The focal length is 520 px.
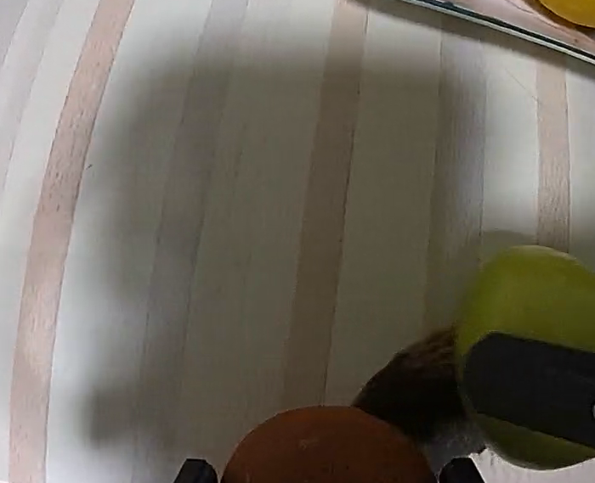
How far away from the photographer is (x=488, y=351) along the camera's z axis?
0.108 metres

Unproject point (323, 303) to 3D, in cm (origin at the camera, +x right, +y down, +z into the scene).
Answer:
(0.8, 1.8, 15.0)

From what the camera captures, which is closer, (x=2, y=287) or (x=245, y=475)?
(x=245, y=475)

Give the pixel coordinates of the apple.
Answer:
(548, 297)

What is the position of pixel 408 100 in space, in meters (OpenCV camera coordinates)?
(0.036, -0.048, 0.166)

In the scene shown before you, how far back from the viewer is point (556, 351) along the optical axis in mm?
96

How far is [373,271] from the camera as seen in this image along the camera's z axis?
0.505 feet

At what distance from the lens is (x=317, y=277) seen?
15.2 cm

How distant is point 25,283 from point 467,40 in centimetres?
16.9

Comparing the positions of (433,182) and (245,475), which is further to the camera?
(433,182)

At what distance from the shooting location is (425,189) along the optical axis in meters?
0.161

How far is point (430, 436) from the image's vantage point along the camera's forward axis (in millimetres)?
145

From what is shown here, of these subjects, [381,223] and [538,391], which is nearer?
[538,391]

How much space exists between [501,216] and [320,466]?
10.4 centimetres

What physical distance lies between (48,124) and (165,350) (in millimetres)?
82

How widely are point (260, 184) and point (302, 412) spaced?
0.069m

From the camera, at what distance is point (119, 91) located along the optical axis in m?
0.157

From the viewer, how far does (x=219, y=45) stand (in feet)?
0.535
